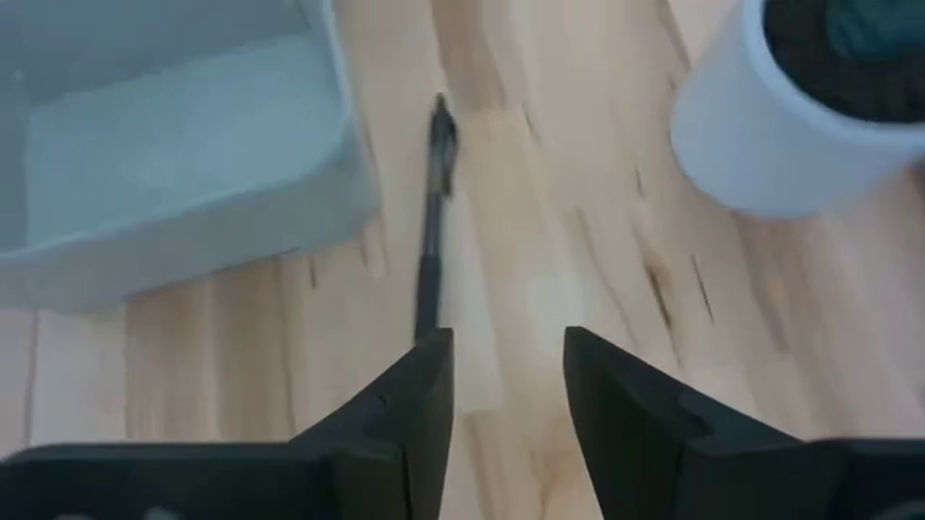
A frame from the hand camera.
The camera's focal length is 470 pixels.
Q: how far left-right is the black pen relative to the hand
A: Left by 2.1 cm.
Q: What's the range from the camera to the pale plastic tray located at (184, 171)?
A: 24.4 cm.
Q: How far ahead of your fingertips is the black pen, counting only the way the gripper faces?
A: 15.8 cm.
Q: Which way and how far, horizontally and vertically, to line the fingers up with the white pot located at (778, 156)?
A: Right by 11.7 cm and up by 3.0 cm.
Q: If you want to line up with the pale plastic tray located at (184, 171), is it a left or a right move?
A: Left.
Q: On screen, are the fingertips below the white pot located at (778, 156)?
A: Yes.
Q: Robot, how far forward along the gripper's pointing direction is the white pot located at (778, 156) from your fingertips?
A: 9.6 cm.
